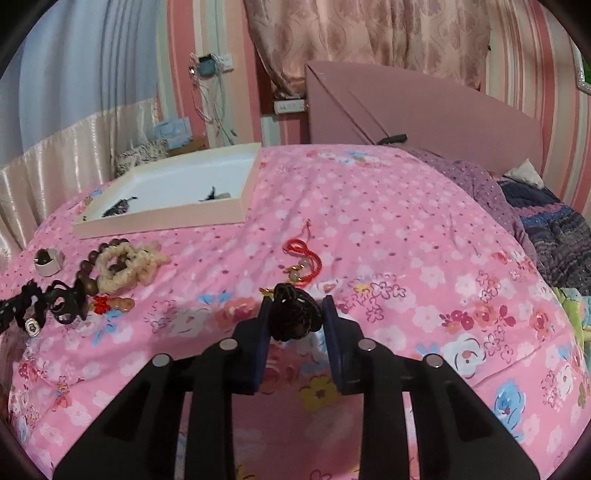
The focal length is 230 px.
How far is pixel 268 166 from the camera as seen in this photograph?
39.6 cm

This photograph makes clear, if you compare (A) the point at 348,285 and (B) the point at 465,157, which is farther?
(B) the point at 465,157

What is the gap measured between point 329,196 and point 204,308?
203 mm

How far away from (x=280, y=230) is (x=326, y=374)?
156 mm

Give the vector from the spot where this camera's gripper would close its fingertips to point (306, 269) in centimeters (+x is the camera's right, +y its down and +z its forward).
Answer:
(0.8, -1.3, 6.8)

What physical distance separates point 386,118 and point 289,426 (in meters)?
1.151

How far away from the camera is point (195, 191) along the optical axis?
1.136 ft

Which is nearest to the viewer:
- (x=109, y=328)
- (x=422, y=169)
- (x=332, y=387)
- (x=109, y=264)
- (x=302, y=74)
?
(x=332, y=387)

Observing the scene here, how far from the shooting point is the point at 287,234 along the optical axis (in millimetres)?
236

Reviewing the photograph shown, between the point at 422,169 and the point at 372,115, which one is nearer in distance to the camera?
the point at 422,169

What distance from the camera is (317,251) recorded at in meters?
0.214

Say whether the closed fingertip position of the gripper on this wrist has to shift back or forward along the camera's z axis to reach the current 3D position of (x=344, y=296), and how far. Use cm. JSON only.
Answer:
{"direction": "forward", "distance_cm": 4.2}

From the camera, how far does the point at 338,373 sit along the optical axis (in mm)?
66

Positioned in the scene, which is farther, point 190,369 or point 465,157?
point 465,157

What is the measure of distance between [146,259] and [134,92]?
3.651ft

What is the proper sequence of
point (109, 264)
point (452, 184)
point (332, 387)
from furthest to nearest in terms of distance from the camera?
point (452, 184), point (109, 264), point (332, 387)

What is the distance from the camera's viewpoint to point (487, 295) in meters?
0.149

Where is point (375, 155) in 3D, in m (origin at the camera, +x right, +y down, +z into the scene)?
(0.163, -0.181, 0.428)

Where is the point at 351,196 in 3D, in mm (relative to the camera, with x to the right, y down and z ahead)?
(72, -61, 288)

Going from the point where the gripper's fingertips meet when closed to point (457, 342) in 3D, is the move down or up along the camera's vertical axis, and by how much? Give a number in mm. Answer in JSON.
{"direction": "down", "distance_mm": 37}

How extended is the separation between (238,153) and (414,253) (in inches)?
15.17

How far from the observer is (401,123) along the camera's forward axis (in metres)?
0.919

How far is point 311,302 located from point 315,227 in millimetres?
134

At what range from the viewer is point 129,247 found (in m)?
0.202

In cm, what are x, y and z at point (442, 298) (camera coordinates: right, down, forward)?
(12.1, 4.6, 15.8)

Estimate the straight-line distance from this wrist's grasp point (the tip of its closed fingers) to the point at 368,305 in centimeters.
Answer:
6.4

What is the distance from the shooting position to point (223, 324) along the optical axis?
15.7cm
